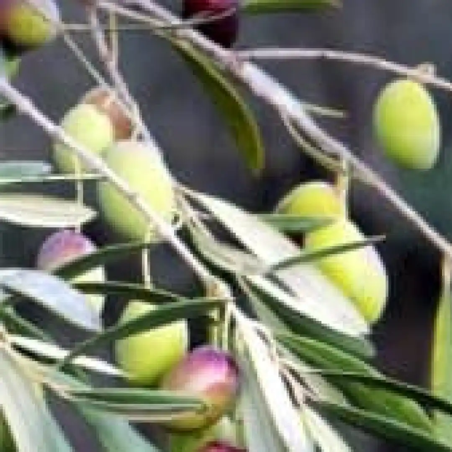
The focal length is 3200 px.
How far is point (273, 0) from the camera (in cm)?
82.1
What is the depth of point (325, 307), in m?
0.701
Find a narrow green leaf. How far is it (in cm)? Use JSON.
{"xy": [419, 398], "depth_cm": 69.1}
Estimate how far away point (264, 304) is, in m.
0.705
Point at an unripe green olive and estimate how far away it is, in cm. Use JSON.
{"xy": [352, 268], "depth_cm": 73.1}
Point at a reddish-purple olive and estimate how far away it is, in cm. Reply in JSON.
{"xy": [204, 385], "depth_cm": 65.9}
